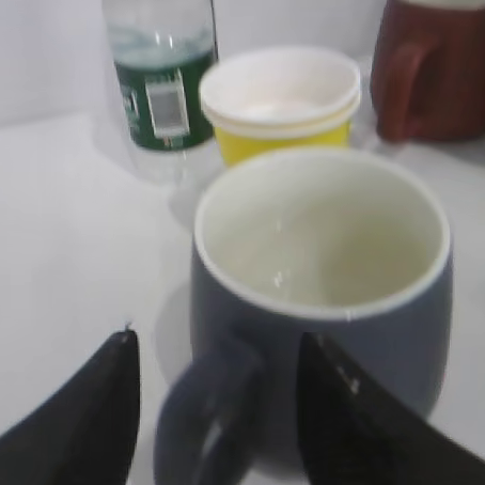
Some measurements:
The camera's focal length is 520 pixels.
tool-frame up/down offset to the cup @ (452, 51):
up by 62 mm
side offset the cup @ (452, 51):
right by 134 mm
